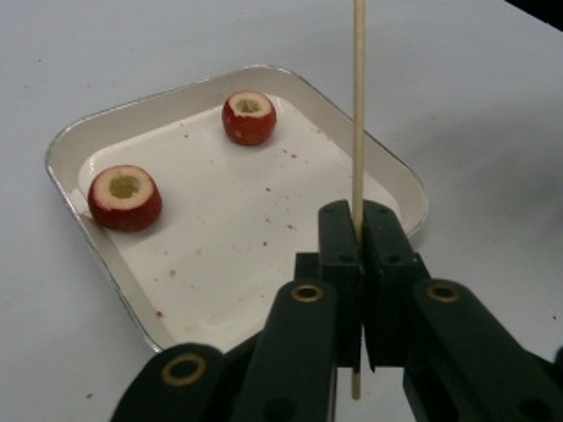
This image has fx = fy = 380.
From the camera, how far is the spot at <307, 164> (centimeters)?
Answer: 22.1 cm
From the camera, how far is the spot at <546, 55> (centimeters)?
Answer: 33.7 cm
From the camera, how far is the spot at <234, 113> (centimeters)?
Answer: 21.2 cm
From the camera, how far is the spot at <516, 357> (centimeters)?
Answer: 5.1 cm
